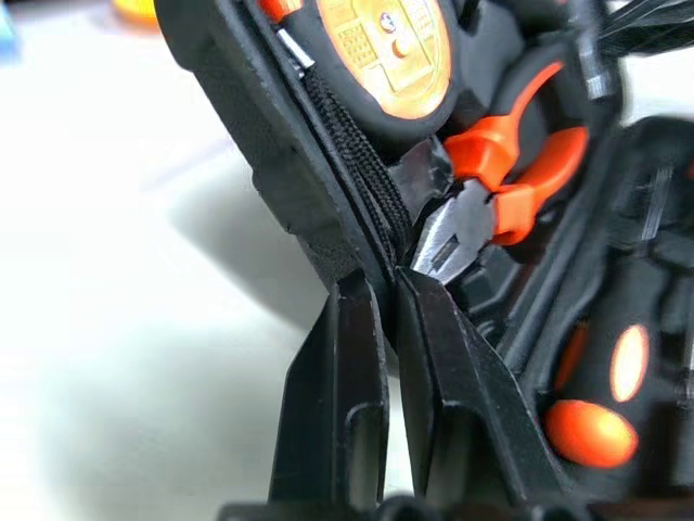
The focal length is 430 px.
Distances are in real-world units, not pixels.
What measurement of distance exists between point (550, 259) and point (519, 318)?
0.091 ft

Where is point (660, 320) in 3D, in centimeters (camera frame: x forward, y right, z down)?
(14.2, 10.8, 1.9)

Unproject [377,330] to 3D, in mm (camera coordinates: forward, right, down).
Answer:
(73, 6, 11)

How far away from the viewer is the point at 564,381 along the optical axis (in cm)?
12.5

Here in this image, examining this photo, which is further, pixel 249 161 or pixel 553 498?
pixel 249 161

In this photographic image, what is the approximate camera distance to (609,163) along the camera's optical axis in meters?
0.18

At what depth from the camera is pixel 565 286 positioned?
0.465ft

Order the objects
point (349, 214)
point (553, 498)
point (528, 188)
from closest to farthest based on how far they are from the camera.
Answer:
point (553, 498) → point (349, 214) → point (528, 188)

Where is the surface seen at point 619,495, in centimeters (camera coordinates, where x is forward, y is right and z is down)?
(11.2, 7.4, 6.2)

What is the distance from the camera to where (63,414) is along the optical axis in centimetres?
12.9

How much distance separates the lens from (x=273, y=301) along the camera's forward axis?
167 millimetres

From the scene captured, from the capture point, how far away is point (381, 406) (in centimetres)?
6.0

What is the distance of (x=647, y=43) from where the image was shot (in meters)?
0.18

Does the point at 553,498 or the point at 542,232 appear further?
the point at 542,232

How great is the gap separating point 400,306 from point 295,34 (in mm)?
59

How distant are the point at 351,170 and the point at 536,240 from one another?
85 millimetres

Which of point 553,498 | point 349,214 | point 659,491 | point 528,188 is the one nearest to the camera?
point 553,498

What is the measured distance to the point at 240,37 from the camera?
0.249 ft

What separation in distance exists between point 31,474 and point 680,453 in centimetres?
17.9

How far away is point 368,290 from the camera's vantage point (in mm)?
85

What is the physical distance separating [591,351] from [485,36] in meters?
0.10

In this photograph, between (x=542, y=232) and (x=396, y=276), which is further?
(x=542, y=232)

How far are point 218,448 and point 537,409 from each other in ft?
0.31
